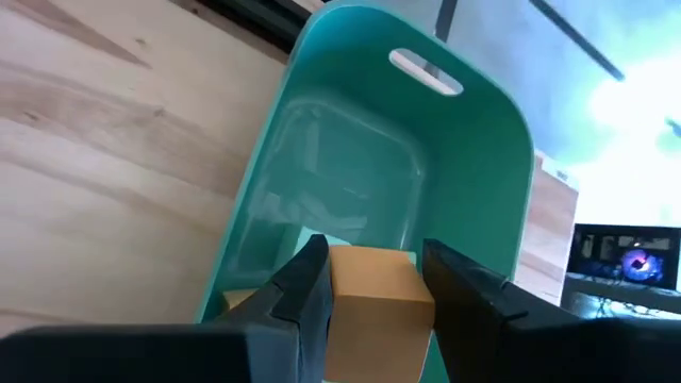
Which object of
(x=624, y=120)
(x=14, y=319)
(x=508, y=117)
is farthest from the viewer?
(x=624, y=120)

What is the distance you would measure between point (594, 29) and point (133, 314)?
6.921 feet

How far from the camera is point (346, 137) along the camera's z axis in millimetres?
227

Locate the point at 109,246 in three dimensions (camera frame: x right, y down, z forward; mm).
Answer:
(-115, 25, 166)

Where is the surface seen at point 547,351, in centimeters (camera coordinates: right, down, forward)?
(2.9, 2.2, 4.9)

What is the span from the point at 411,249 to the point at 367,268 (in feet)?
0.511

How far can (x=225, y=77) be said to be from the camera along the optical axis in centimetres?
19.4

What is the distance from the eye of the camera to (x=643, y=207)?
5.941ft

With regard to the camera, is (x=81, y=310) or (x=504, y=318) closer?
(x=504, y=318)

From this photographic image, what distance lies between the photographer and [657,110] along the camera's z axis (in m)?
1.898

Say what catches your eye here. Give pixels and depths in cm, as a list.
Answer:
- teal bin (467, 117): 20.6 cm
- tan block (375, 298): 8.6 cm

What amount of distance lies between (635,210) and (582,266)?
831mm

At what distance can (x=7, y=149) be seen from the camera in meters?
0.150

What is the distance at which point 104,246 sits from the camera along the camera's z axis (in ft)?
0.541

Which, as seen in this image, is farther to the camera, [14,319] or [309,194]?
[309,194]

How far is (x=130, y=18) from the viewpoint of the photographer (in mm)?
173

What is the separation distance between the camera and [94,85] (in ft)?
0.540

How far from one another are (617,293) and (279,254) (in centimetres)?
129.0
